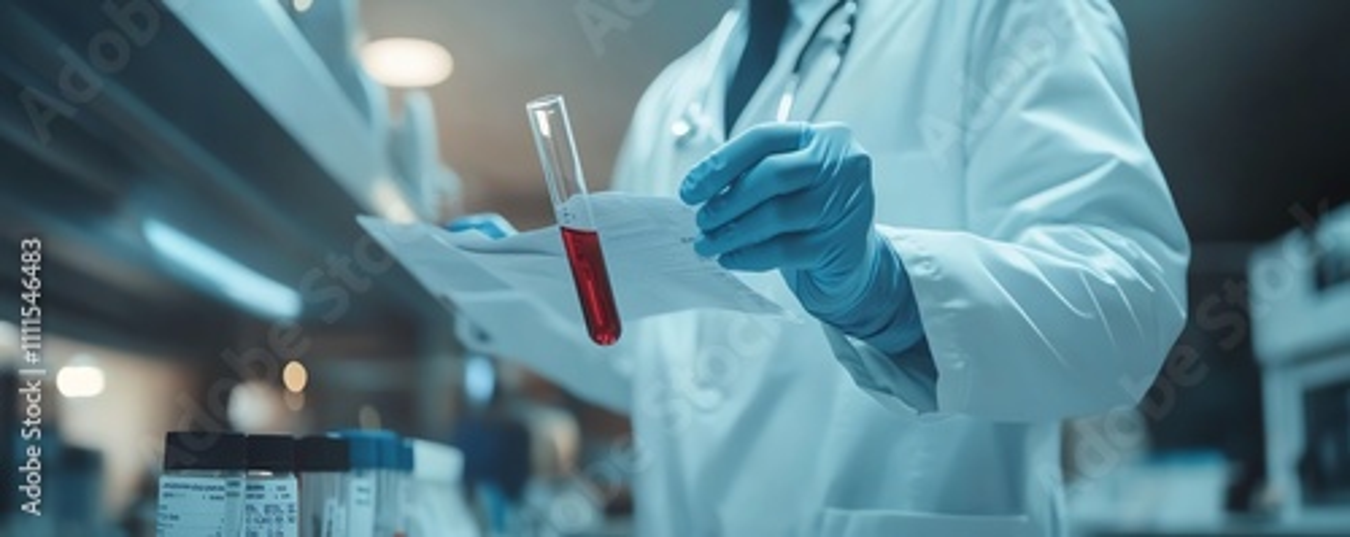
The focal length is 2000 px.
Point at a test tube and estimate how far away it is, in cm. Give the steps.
Pixel: (573, 217)
Endpoints: (544, 98), (608, 344)
Apparent size = √((608 - 544)² + (344 - 98)²) = 254 px
Real size ≈ 14.2 cm
Depth = focal length × real size / apparent size = 2000 × 14.2 / 254 = 111.8 cm
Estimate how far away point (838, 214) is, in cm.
109.5
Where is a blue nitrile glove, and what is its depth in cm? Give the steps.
Pixel: (805, 228)
Endpoints: (722, 147), (919, 338)
Apparent size = √((919 - 722)² + (338 - 147)²) = 274 px
Real size ≈ 15.0 cm
Depth = focal length × real size / apparent size = 2000 × 15.0 / 274 = 109.5 cm
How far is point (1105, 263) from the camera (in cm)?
119.1
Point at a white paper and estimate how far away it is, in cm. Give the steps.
Pixel: (549, 279)
Endpoints: (360, 219), (781, 311)
Apparent size = √((781 - 360)² + (311 - 219)²) = 431 px
Real size ≈ 25.3 cm
Depth = focal length × real size / apparent size = 2000 × 25.3 / 431 = 117.4 cm
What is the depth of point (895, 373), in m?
1.19
